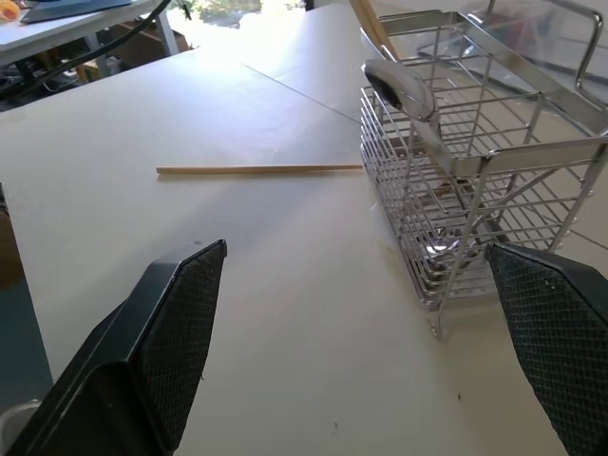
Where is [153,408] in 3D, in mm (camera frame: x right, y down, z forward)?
(-24, 30, 61)

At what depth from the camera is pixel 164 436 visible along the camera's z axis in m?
0.06

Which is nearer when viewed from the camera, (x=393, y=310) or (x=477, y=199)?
(x=477, y=199)

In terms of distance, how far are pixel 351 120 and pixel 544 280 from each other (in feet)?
1.41

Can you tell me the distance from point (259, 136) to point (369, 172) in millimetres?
163

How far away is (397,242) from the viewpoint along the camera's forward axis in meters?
0.31

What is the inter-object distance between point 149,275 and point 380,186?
0.981ft

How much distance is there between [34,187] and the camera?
0.44 meters

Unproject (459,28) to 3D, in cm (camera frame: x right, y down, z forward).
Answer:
(12.7, -16.0, 29.4)

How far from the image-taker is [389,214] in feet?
1.09

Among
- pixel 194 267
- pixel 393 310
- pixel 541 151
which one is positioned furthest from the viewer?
pixel 393 310

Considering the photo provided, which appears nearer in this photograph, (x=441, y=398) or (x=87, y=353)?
(x=87, y=353)

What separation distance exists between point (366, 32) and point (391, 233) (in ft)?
0.54

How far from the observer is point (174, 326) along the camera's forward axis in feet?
0.22

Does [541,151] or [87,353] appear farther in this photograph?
[541,151]

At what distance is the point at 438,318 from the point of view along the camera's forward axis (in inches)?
10.07

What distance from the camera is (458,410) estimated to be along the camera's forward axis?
204mm

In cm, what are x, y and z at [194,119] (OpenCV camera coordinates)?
(-14.7, -15.3, 52.2)

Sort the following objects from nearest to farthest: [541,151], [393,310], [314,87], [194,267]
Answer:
[194,267] → [541,151] → [393,310] → [314,87]

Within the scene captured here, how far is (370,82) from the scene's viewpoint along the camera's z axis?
20.1cm

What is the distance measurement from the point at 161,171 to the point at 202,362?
0.39 meters

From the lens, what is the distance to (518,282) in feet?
0.28

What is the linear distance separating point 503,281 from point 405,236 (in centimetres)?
21.5
